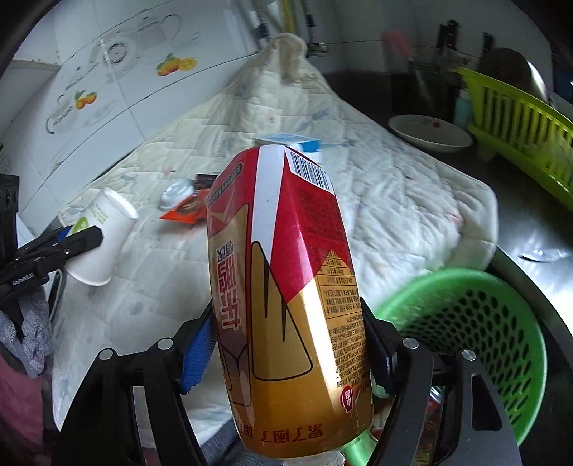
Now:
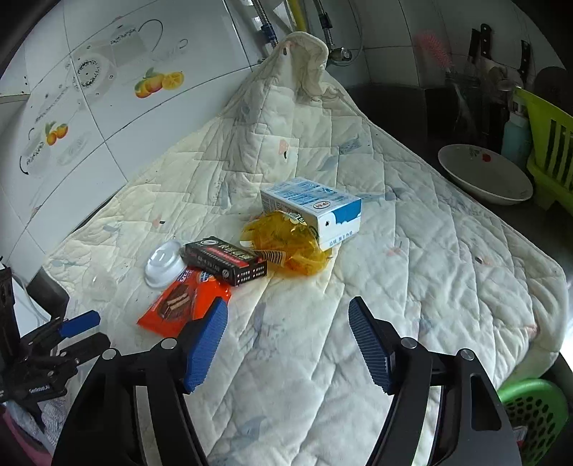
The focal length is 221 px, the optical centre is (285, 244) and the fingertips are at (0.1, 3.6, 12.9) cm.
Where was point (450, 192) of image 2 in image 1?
[392, 142]
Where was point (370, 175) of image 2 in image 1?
[333, 132]
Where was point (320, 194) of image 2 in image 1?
[293, 138]
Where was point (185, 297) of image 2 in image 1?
[197, 202]
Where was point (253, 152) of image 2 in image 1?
[248, 117]
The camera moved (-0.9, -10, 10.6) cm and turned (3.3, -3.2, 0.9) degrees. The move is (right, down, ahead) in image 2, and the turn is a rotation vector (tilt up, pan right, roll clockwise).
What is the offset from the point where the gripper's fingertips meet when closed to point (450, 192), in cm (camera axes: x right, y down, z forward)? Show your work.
In image 1: (392, 142)
Lens distortion: too large to triangulate
Depth by eye: about 23.0 cm
Right of the camera: about 22.1 cm
Down from the camera: about -6.9 cm
Offset = (right, down, depth) - fingertips = (22.1, -6.9, 23.0) - (0.1, 3.6, 12.9) = (22.0, -10.5, 10.1) cm
Would closing now pinch that exact spot? no
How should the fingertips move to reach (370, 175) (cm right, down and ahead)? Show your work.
In image 1: (333, 132)
Lens distortion: too large to triangulate
Depth by eye: about 29.6 cm
Right of the camera: about 12.3 cm
Down from the camera: about -10.1 cm
Offset = (right, down, depth) - fingertips = (12.3, -10.1, 29.6) - (0.1, 3.6, 12.9) = (12.2, -13.7, 16.7) cm
Would closing now pinch that exact spot? no
